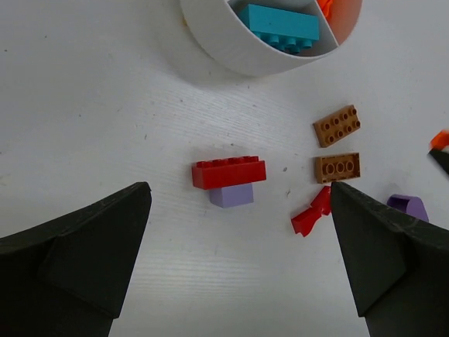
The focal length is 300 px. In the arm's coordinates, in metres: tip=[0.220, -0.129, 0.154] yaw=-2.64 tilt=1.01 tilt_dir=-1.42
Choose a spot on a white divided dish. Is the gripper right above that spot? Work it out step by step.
White divided dish: at (214, 23)
Spot straight below the gripper: (166, 177)
Error right in the image ≈ 0.017 m
Error up in the image ≈ 0.118 m
Image right, in the arm's axes = (cos(yaw), sin(yaw)) = (cos(-2.64), sin(-2.64)) = (-0.877, -0.481)
Image up, in the arm's axes = (-sin(yaw), cos(yaw)) = (0.481, -0.877)
Move = error right · image right + error up · image up = 0.017 · (-0.877, -0.481) + 0.118 · (0.481, -0.877) = (0.042, -0.112) m
Target = tip + move = (0.220, -0.129) + (0.042, -0.112) = (0.262, -0.241) m
Distance to move = √(0.042² + (-0.112)²) = 0.120 m
Lined up (within 0.02 m)? 0.120 ≥ 0.02, so no
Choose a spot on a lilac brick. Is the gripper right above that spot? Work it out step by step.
Lilac brick: at (229, 197)
Spot straight below the gripper: (166, 177)
Error right in the image ≈ 0.050 m
Error up in the image ≈ -0.017 m
Image right, in the arm's axes = (cos(yaw), sin(yaw)) = (cos(-2.64), sin(-2.64)) = (-0.877, -0.481)
Image up, in the arm's axes = (-sin(yaw), cos(yaw)) = (0.481, -0.877)
Move = error right · image right + error up · image up = 0.050 · (-0.877, -0.481) + (-0.017) · (0.481, -0.877) = (-0.052, -0.009) m
Target = tip + move = (0.220, -0.129) + (-0.052, -0.009) = (0.168, -0.138) m
Distance to move = √((-0.052)² + (-0.009)²) = 0.053 m
Lined up (within 0.02 m)? 0.053 ≥ 0.02, so no
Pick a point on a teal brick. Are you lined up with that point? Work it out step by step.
Teal brick: at (291, 31)
Spot straight below the gripper: (166, 177)
Error right in the image ≈ 0.072 m
Error up in the image ≈ 0.115 m
Image right, in the arm's axes = (cos(yaw), sin(yaw)) = (cos(-2.64), sin(-2.64)) = (-0.877, -0.481)
Image up, in the arm's axes = (-sin(yaw), cos(yaw)) = (0.481, -0.877)
Move = error right · image right + error up · image up = 0.072 · (-0.877, -0.481) + 0.115 · (0.481, -0.877) = (-0.008, -0.135) m
Target = tip + move = (0.220, -0.129) + (-0.008, -0.135) = (0.212, -0.264) m
Distance to move = √((-0.008)² + (-0.135)²) = 0.135 m
Lined up (within 0.02 m)? 0.135 ≥ 0.02, so no
